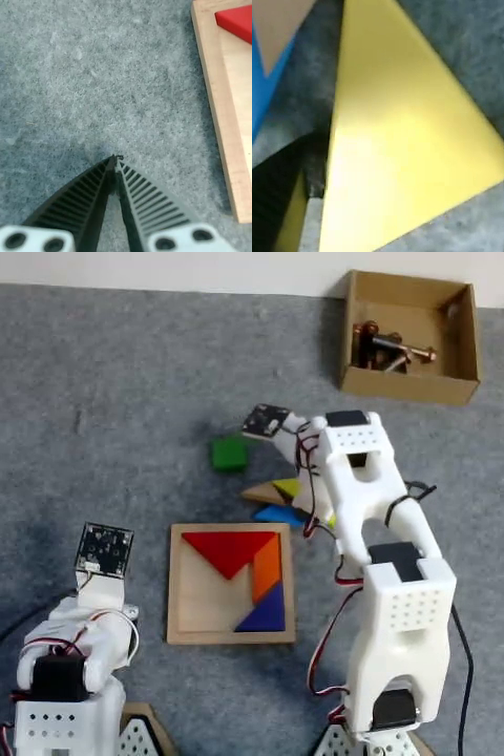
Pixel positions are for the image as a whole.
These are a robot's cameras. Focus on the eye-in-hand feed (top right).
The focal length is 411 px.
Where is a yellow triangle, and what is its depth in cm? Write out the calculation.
Pixel: (397, 142)
Endpoints: (333, 114), (497, 131)
Apparent span = sqrt((497 - 333)^2 + (131 - 114)^2) = 165 px
Actual span: about 4.2 cm
Distance = focal length * actual span / apparent span = 411 * 4.2 / 165 = 10.5 cm
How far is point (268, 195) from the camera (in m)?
0.09
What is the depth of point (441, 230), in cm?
12.8
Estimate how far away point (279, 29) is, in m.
0.09
